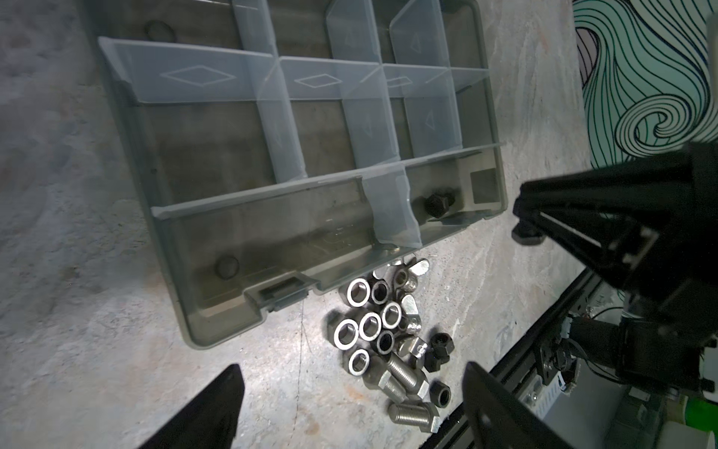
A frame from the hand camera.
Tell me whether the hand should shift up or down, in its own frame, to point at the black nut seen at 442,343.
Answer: To aim directly at the black nut seen at 442,343, the end effector must shift, in its own frame, down.
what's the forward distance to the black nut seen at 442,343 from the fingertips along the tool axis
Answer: The gripper's remaining advance to be level with the black nut seen at 442,343 is 12.4 cm.
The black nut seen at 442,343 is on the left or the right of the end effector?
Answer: In this image, the black nut seen at 442,343 sits on the gripper's right.
